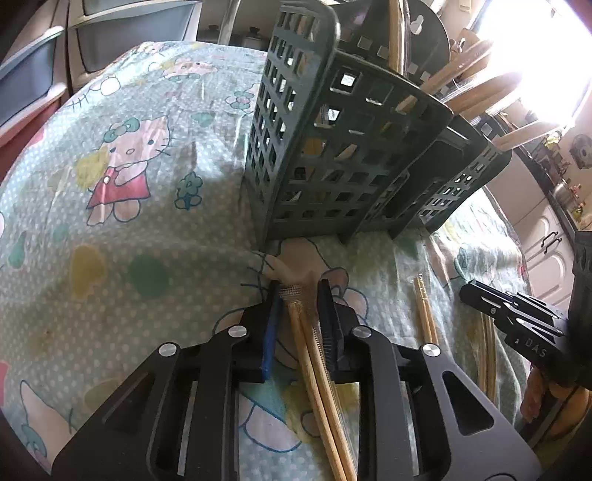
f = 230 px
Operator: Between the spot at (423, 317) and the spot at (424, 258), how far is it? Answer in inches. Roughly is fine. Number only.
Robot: 2
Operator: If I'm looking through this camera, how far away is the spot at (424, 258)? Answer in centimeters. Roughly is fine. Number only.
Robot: 16
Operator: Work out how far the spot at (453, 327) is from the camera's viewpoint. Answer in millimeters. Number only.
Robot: 138
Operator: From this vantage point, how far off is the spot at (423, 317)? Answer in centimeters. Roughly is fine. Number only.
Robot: 13
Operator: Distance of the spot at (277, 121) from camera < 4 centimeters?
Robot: no
